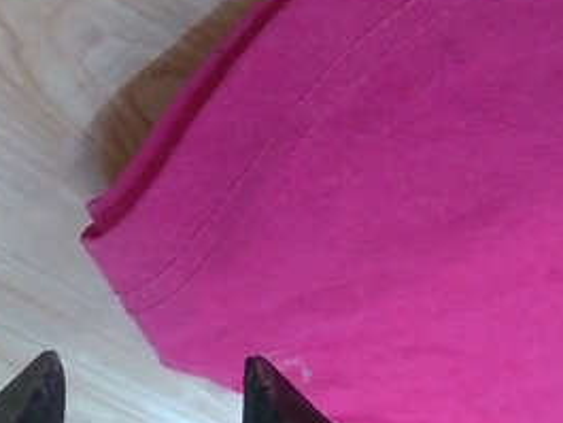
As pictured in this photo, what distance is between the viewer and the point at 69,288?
0.178 meters

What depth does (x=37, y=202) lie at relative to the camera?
15.8cm

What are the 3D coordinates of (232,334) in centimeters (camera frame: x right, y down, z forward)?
(-1.1, 2.8, 18.5)

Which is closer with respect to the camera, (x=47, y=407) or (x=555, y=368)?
(x=47, y=407)

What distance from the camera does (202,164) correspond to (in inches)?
5.74

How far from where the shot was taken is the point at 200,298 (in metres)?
0.172

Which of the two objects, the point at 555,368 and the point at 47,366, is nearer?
the point at 47,366

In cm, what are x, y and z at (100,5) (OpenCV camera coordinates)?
(-2.8, -3.2, 12.8)

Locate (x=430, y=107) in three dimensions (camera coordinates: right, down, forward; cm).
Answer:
(2.5, -1.8, 14.9)

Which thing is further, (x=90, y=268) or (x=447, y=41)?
(x=90, y=268)

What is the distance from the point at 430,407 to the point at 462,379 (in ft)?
0.044

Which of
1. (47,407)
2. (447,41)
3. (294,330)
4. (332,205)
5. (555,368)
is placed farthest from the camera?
(555,368)

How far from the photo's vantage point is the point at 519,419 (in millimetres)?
240

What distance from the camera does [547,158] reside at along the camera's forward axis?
0.164 meters

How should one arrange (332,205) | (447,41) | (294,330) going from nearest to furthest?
(447,41) < (332,205) < (294,330)

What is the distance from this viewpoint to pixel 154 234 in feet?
0.503

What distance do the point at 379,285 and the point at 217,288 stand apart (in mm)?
37

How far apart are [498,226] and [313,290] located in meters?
0.040

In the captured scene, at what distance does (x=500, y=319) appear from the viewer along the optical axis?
0.201m

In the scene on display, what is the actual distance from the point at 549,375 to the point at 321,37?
5.13 inches

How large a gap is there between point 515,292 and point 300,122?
77 mm

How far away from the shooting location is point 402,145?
15.5 centimetres
